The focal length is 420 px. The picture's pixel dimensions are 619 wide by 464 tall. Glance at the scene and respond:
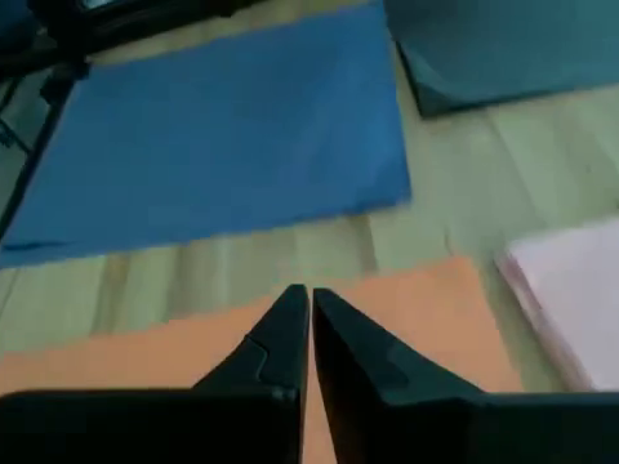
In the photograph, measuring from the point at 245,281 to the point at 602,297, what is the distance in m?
0.176

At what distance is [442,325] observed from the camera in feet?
0.671

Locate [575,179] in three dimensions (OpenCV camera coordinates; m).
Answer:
(0.144, -0.028, 0.238)

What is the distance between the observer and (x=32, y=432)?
0.031 metres

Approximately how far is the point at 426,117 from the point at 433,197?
0.232 feet

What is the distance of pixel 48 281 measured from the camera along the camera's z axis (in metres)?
0.276

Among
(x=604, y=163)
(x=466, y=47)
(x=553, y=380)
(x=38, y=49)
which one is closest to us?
(x=553, y=380)

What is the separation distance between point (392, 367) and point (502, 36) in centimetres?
33.5

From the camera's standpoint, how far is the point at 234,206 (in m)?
0.280

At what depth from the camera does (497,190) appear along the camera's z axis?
0.245 metres

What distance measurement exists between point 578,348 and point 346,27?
0.315 meters

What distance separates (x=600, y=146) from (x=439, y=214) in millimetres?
98

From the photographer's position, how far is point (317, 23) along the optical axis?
397mm

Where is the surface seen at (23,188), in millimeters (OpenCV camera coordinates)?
(-257, -39, 350)

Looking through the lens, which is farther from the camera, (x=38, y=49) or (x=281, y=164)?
(x=38, y=49)

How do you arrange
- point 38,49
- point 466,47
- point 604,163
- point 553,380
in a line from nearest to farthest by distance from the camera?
point 553,380 < point 604,163 < point 466,47 < point 38,49

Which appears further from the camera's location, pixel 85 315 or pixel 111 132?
pixel 111 132

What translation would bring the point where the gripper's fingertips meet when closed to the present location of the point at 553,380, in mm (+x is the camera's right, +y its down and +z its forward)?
(101, 44, 74)

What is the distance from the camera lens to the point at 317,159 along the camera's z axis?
0.951 ft

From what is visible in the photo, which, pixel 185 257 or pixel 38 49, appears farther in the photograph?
pixel 38 49

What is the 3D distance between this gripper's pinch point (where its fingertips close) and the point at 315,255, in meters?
0.134

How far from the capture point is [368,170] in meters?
0.274

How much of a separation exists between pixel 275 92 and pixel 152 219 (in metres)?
0.148

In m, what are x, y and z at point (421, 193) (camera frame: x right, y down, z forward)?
(0.065, -0.023, 0.254)

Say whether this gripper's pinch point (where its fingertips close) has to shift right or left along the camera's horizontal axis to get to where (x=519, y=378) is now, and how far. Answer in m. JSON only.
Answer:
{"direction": "right", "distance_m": 0.088}

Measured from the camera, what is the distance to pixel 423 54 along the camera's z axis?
33.2cm

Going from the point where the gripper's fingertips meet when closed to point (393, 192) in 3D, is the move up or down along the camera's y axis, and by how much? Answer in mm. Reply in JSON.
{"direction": "up", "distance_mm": 43}
